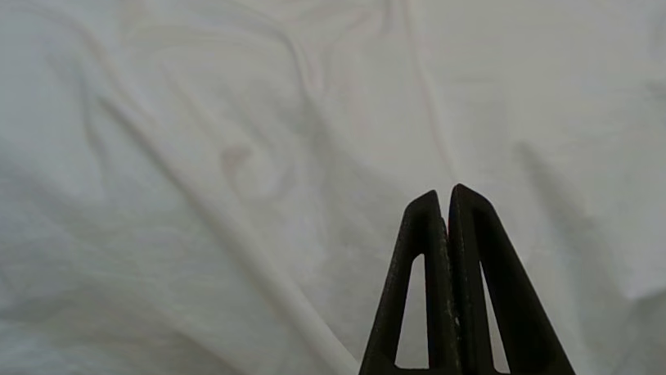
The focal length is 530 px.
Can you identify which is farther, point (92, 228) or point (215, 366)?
point (215, 366)

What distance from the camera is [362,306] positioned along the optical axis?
0.30 metres

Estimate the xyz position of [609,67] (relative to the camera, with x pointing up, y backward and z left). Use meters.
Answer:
(0.073, -0.312, -0.168)

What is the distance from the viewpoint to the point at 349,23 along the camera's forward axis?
14.92 inches

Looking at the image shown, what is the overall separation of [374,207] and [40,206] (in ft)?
0.64

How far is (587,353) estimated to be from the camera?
0.28m

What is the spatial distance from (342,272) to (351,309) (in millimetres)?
23

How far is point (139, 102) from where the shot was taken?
0.32m

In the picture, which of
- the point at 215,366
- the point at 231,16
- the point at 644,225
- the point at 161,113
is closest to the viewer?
the point at 644,225

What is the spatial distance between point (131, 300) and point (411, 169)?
7.22 inches

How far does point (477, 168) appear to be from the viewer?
0.968 feet

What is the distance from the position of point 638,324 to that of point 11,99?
1.270 feet

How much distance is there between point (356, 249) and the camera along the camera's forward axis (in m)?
0.30

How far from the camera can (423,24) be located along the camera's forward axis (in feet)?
1.19

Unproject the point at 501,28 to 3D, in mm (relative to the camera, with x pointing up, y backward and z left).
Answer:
(105, -349, -112)

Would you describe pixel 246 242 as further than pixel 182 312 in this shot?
No

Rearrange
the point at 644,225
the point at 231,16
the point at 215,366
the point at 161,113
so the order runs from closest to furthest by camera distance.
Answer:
the point at 644,225, the point at 161,113, the point at 215,366, the point at 231,16

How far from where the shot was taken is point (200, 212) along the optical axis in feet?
1.01

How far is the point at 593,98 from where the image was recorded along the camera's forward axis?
30.2cm

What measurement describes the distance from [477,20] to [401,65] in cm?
6.9

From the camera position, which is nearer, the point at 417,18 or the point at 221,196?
the point at 221,196

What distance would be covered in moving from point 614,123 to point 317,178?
174mm

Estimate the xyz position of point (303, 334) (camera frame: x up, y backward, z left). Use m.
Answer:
(-0.084, -0.304, 0.017)
